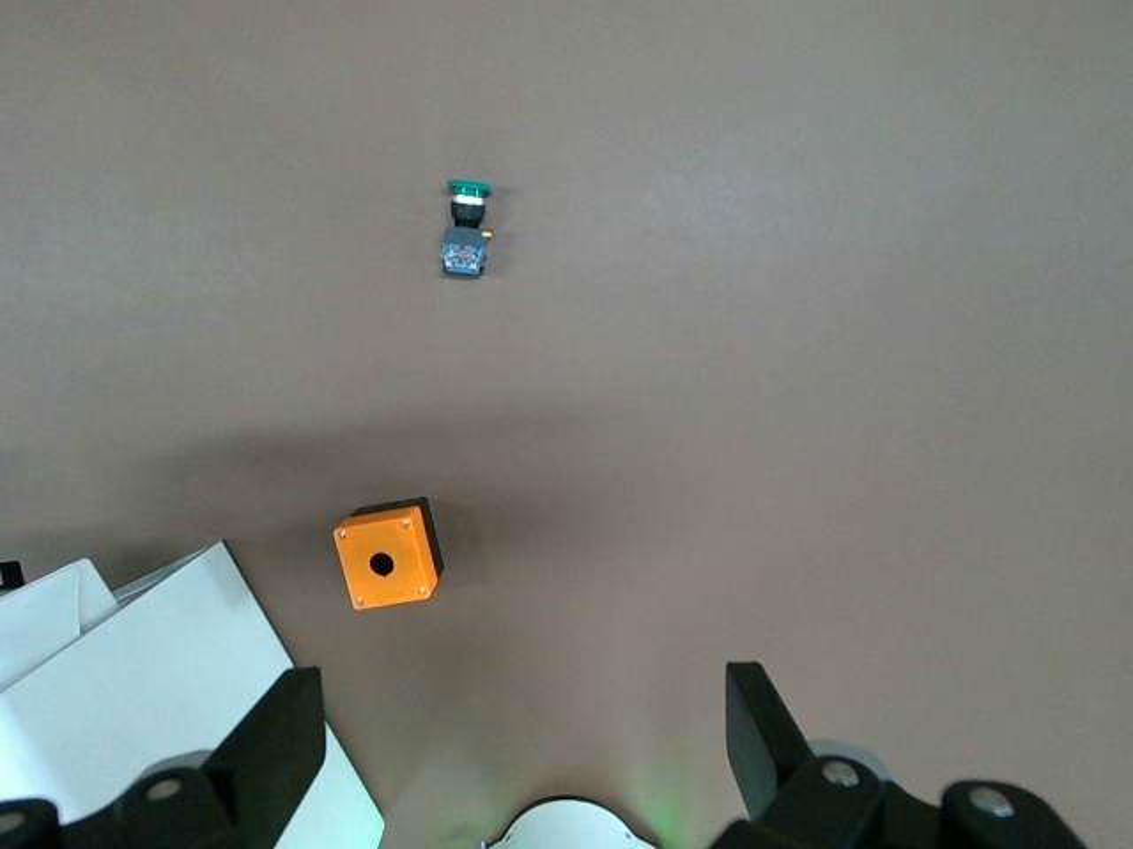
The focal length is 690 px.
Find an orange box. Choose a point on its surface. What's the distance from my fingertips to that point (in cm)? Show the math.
Where the fingertips would meet: pixel (525, 676), depth ~ 16.4 cm
Orange box: pixel (386, 540), depth ~ 60.7 cm
Forward = object depth - fingertip depth = 60.7 - 16.4 = 44.3 cm
Right of the fingertips ~ -15.2 cm
Down from the fingertips ~ 4.1 cm
Distance = sqrt(forward**2 + right**2 + down**2) = sqrt(44.3**2 + (-15.2)**2 + 4.1**2) = 47.0 cm
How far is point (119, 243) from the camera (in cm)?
62.4
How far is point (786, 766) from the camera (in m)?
0.11
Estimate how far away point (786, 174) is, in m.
0.59
